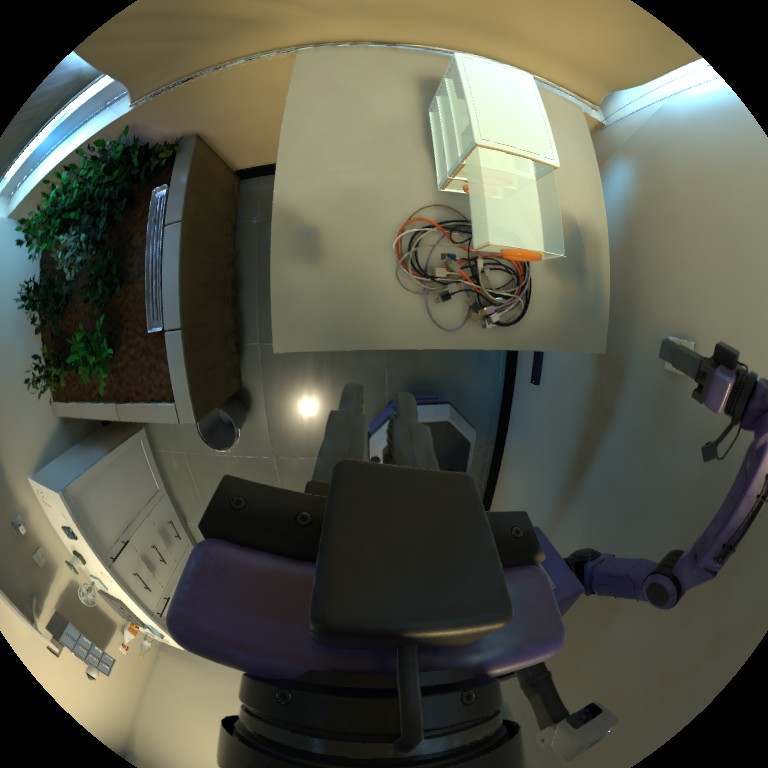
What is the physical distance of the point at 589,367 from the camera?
76.1 centimetres

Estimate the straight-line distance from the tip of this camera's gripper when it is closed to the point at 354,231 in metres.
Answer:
0.41

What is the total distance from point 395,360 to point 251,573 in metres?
1.25

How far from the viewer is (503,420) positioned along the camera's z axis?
54.13 inches

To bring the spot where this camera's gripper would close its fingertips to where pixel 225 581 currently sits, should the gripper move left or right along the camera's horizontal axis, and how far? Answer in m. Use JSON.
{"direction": "left", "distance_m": 0.028}

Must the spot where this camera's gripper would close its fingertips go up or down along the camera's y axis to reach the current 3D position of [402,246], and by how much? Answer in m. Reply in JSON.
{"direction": "up", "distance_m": 0.264}

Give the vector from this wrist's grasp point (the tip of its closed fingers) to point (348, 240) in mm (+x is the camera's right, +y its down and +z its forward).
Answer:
(-59, -271, 287)

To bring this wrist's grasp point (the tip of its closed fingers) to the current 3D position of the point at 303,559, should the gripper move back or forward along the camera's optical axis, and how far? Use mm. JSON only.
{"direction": "back", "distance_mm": 105}

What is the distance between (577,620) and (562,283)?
119.7cm

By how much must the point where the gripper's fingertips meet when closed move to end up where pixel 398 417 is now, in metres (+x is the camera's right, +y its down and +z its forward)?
(0.012, 0.002, -0.027)

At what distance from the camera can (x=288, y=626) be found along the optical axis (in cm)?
3.6

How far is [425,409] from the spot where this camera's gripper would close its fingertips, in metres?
1.01

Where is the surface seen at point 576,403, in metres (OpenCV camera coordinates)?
(0.702, 0.071, 0.832)

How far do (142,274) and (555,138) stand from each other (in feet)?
4.33

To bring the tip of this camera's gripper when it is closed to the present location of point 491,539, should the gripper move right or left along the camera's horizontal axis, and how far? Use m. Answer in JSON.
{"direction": "right", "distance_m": 0.024}

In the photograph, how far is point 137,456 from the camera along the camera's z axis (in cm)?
107.5

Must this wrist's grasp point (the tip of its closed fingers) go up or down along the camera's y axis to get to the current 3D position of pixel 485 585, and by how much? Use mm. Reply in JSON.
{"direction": "down", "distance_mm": 18}

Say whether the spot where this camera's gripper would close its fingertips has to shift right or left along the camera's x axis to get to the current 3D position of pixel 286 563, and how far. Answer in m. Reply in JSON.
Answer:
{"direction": "left", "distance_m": 0.017}

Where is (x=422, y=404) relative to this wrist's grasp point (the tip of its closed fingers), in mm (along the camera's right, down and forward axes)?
(169, 74, 1009)

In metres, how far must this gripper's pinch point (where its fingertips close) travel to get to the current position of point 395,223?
0.42
